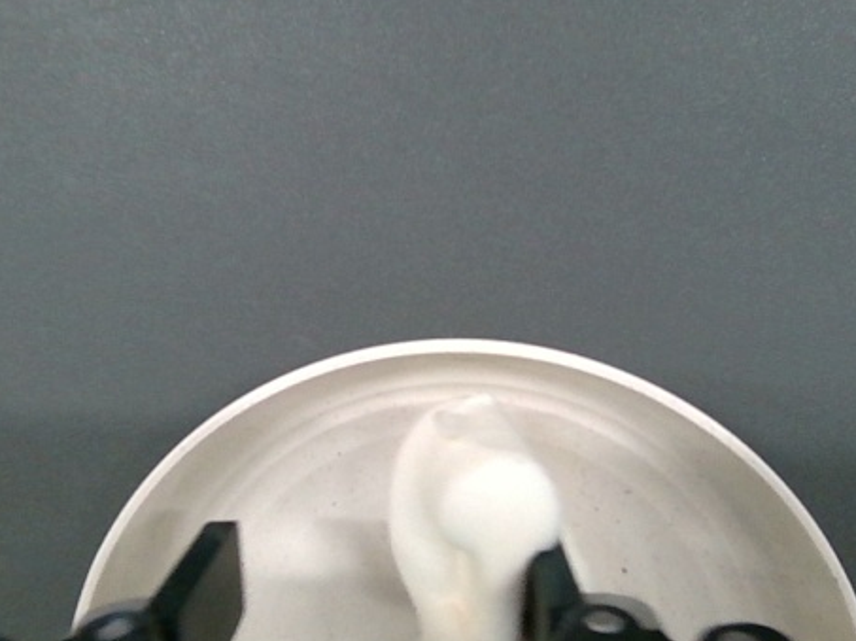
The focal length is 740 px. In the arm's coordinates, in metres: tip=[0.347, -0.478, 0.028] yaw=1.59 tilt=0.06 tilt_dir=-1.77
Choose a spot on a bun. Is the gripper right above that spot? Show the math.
Bun: at (467, 558)
Where the gripper would land: (394, 537)
Offset right in the picture ≈ 0.019 m
Offset up in the picture ≈ 0.013 m (measured parallel to the ground, though from here the point appears below the landing spot)
Picture right, in the arm's axes = (cos(yaw), sin(yaw)) = (cos(1.59), sin(1.59)) = (-0.019, 1.000)
Picture up, in the arm's axes = (-sin(yaw), cos(yaw)) = (-1.000, -0.019)
Move = offset right × picture right + offset up × picture up = 0.019 × (-0.019, 1.000) + 0.013 × (-1.000, -0.019) = (-0.013, 0.019) m
New position = tip + move = (0.347, -0.478) + (-0.013, 0.019) = (0.334, -0.459) m
Length of the move = √((-0.013)² + 0.019²) = 0.023 m
Lined up (within 0.02 m)? 0.023 ≥ 0.02, so no
